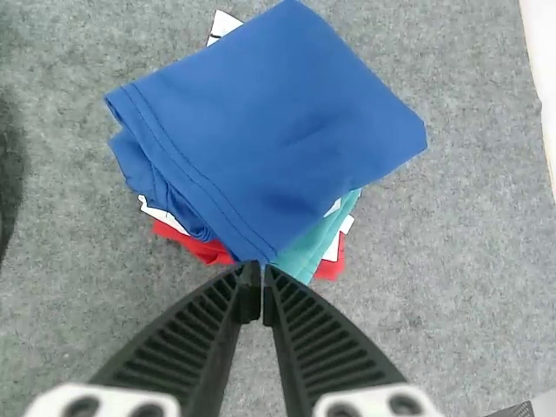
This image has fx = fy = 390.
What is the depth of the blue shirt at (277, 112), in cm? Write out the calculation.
Physical size: about 17.1 cm
Endpoints: (150, 205), (356, 56)
Apparent size = sqrt((356 - 150)^2 + (205 - 56)^2) = 254 px
Distance from the camera = focal length * physical size / apparent size = 390 * 17.1 / 254 = 26.3 cm
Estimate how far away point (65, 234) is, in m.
0.28
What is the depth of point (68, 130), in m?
0.28
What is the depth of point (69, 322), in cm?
27.2
